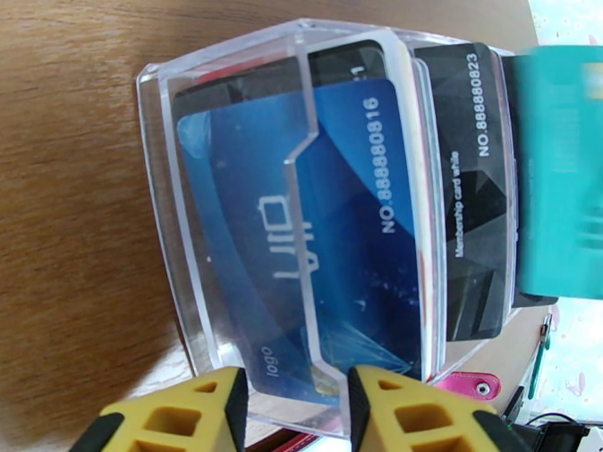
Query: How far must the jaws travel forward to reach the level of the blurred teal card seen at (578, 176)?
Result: I'd say 2.3 centimetres.
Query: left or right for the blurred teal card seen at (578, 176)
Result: Right!
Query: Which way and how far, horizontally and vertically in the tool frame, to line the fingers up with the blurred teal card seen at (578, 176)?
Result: Move 8.0 centimetres to the right and 4.7 centimetres up.
